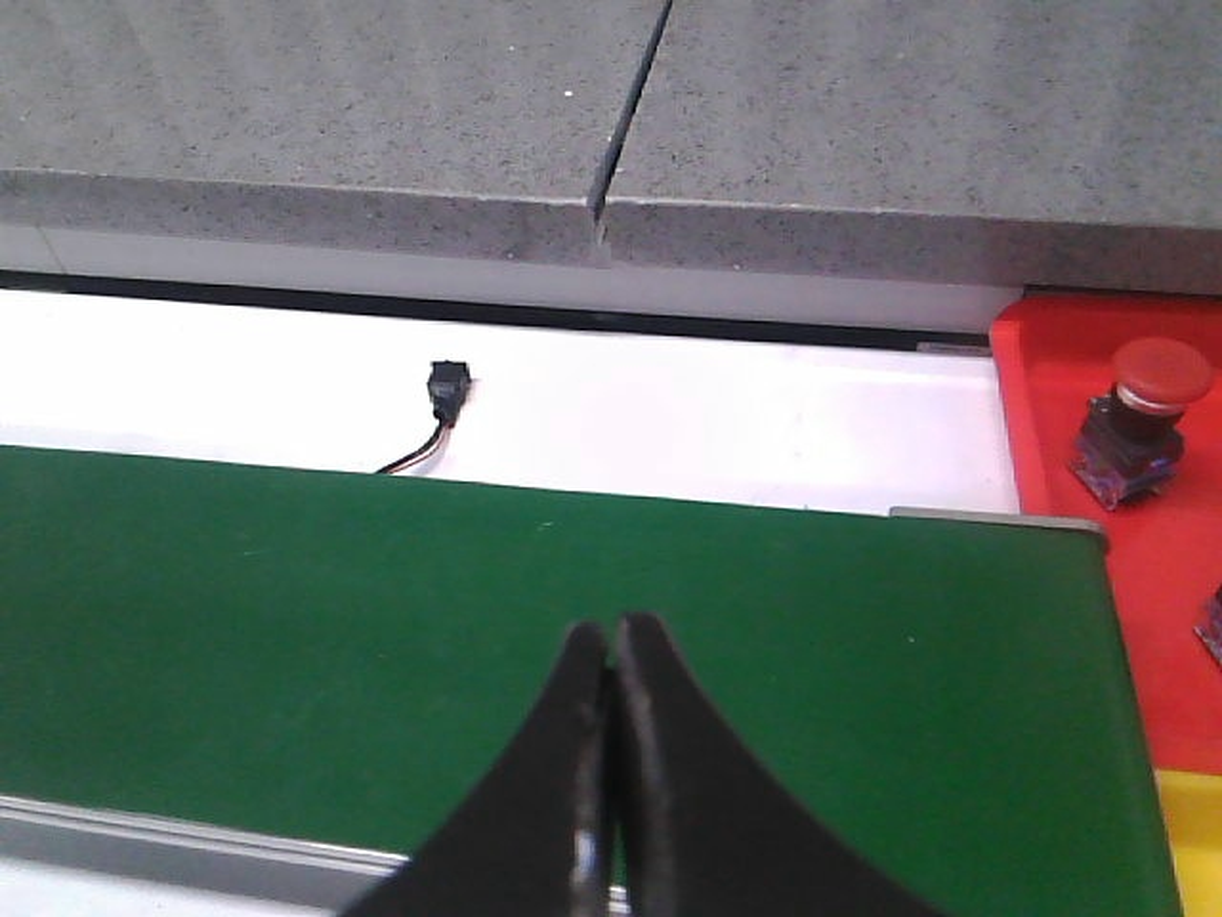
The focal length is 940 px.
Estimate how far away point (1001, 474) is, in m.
0.461
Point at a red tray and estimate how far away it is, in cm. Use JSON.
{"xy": [1054, 342], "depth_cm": 49.4}
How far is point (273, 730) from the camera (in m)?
0.320
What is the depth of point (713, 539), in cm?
35.9
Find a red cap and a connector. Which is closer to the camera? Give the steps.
Red cap: pixel (1165, 373), depth ≈ 39.0 cm
Connector: pixel (451, 377), depth ≈ 51.0 cm
Comparison: 39.0 < 51.0
Closer to the camera: red cap
